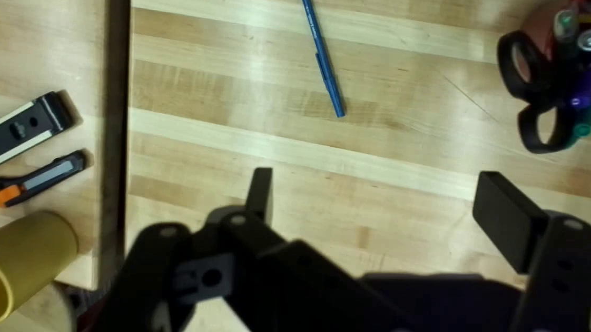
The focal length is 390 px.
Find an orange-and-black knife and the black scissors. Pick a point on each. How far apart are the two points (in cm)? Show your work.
Orange-and-black knife: at (11, 190), depth ~ 45.5 cm
Black scissors: at (542, 90), depth ~ 21.8 cm
Gap in the image plane ~ 48.8 cm
Depth gap = 45.5 - 21.8 = 23.7 cm
Distance = sqrt(gap in the image plane**2 + depth gap**2) = sqrt(48.8**2 + 23.7**2) = 54.3 cm
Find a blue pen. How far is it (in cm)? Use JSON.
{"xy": [322, 56], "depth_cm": 36.2}
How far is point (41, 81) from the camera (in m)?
0.425
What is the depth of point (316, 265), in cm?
8.9
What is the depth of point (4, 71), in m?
0.429
